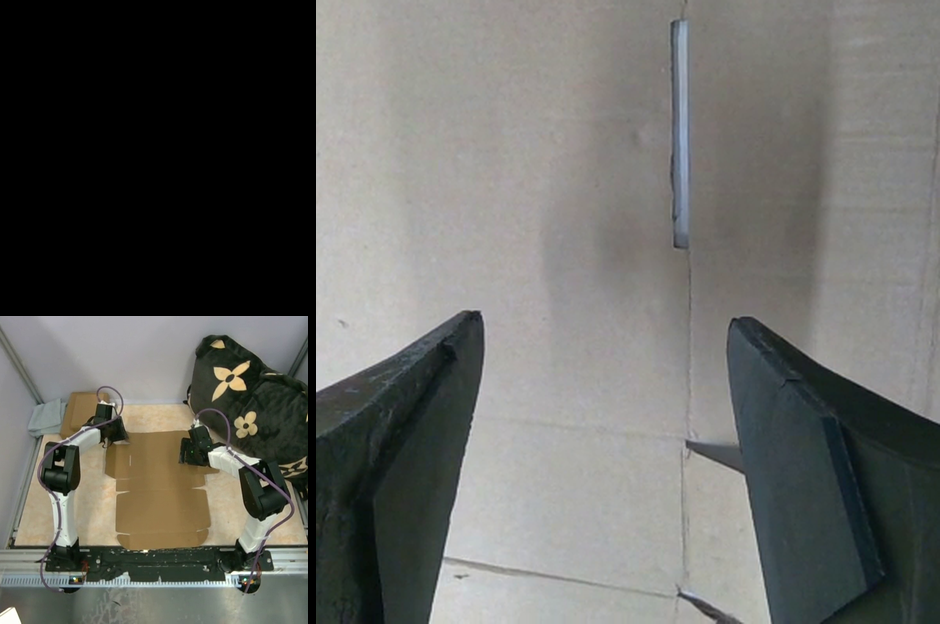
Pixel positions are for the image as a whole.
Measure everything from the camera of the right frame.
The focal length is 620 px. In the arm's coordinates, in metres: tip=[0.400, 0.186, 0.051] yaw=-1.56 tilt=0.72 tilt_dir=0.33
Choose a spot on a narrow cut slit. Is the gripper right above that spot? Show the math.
Narrow cut slit: at (680, 130)
Spot straight below the gripper: (628, 301)
Error right in the image ≈ 0.014 m
Error up in the image ≈ 0.049 m
Image right, in the arm's axes = (cos(yaw), sin(yaw)) = (cos(-1.56), sin(-1.56)) = (0.011, -1.000)
Image up, in the arm's axes = (-sin(yaw), cos(yaw)) = (1.000, 0.011)
Move = error right · image right + error up · image up = 0.014 · (0.011, -1.000) + 0.049 · (1.000, 0.011) = (0.049, -0.013) m
Target = tip + move = (0.400, 0.186) + (0.049, -0.013) = (0.449, 0.173) m
Length of the move = √(0.049² + (-0.013)²) = 0.051 m
Lined up (within 0.02 m)? 0.051 ≥ 0.02, so no
